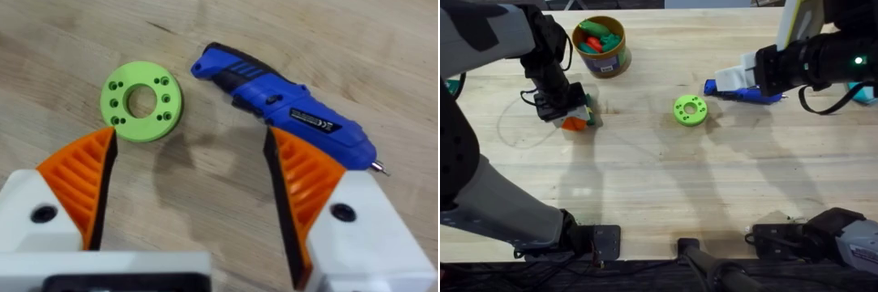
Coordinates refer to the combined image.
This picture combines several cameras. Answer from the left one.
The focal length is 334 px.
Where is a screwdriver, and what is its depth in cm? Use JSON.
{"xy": [287, 112], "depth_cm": 32.4}
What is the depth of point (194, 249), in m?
0.359
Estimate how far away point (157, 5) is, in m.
0.377
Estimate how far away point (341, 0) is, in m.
0.361
